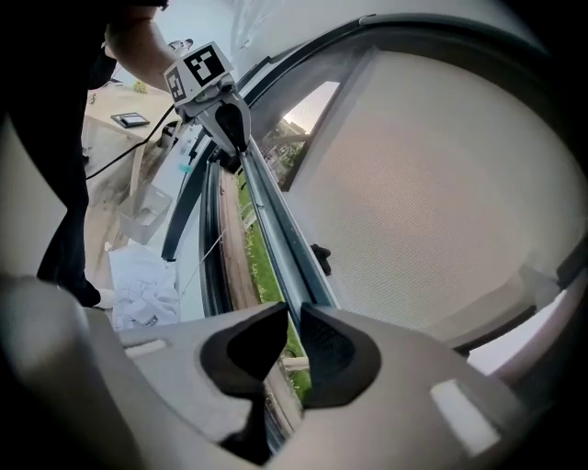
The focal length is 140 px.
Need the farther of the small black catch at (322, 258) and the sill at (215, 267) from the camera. the small black catch
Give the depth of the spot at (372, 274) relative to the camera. around 347mm
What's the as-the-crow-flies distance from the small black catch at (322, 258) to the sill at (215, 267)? around 345mm
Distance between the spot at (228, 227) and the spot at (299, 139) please around 447mm
